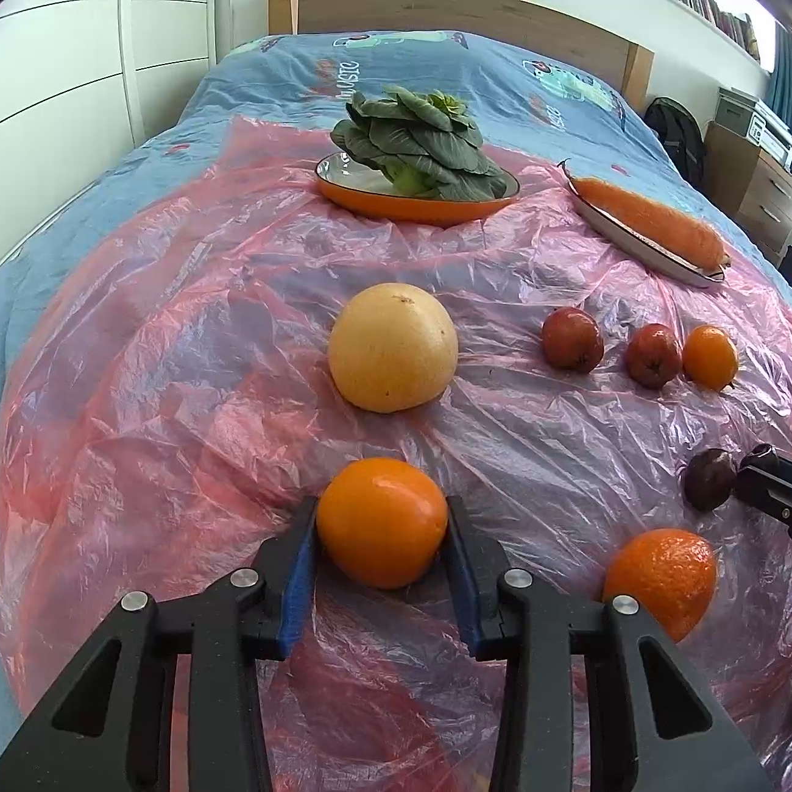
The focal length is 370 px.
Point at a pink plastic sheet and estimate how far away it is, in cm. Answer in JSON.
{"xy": [163, 378], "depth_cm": 12.4}
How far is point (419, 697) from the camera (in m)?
0.08
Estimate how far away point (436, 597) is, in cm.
10.2
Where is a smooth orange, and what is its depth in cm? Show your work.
Pixel: (382, 524)
Opposite edges: (329, 483), (434, 560)
Size in the image = sqrt((434 - 329)^2 + (560 - 483)^2) = 130 px
True size: about 3.6 cm
Depth = focal length * true size / size in the image = 370 * 3.6 / 130 = 10.2 cm
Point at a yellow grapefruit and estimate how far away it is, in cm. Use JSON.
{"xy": [393, 348], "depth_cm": 12.8}
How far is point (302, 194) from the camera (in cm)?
24.6
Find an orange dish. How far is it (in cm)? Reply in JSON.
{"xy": [413, 208], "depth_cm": 22.0}
